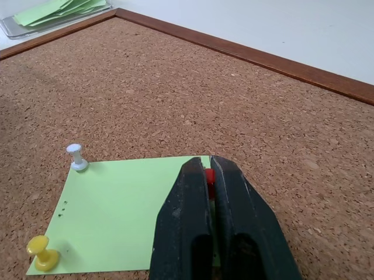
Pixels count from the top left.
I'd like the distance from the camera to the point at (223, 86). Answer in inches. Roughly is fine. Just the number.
6
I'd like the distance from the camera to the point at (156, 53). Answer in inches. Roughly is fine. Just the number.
8
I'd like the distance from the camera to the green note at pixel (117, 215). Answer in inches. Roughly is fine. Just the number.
4
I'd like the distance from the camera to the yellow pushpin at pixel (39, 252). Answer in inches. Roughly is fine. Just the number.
3
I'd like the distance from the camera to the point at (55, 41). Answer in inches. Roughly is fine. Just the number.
9
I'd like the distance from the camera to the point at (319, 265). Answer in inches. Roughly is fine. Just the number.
3
